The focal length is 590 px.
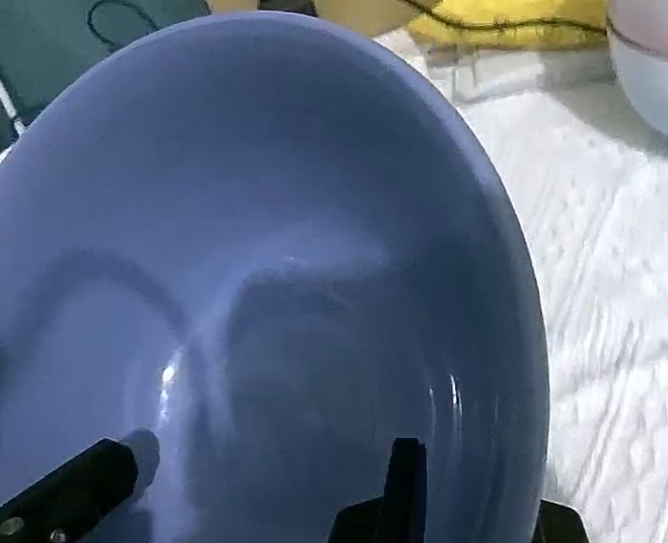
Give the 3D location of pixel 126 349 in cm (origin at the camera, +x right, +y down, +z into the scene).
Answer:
(-6.7, 2.4, 18.1)

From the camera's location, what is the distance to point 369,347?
164mm

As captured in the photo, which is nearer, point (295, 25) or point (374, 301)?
point (295, 25)

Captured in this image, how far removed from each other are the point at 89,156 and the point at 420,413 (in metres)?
0.115

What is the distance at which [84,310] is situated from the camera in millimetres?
174

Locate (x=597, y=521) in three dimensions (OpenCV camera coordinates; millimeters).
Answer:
(80, 79, 160)

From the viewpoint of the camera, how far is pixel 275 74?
0.136 m

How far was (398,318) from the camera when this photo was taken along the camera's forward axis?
0.520ft

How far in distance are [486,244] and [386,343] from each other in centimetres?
7.1

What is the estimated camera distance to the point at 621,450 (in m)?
0.172

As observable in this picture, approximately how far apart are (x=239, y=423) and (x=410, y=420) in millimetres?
57

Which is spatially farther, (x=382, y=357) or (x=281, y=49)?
(x=382, y=357)

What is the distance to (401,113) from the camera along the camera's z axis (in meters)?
0.118

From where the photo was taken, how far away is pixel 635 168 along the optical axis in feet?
0.856

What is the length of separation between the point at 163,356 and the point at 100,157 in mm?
67

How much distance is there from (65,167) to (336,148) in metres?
0.078

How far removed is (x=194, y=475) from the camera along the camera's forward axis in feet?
0.577

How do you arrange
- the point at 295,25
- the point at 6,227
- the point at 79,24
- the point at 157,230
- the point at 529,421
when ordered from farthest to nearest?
the point at 79,24 → the point at 157,230 → the point at 6,227 → the point at 295,25 → the point at 529,421

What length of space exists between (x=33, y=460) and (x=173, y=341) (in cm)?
6.0

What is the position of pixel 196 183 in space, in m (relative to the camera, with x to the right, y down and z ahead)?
(-0.040, -0.025, 0.168)

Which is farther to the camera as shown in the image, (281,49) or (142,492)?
(142,492)

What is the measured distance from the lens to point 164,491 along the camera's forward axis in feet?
0.570

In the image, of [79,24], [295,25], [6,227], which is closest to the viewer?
[295,25]
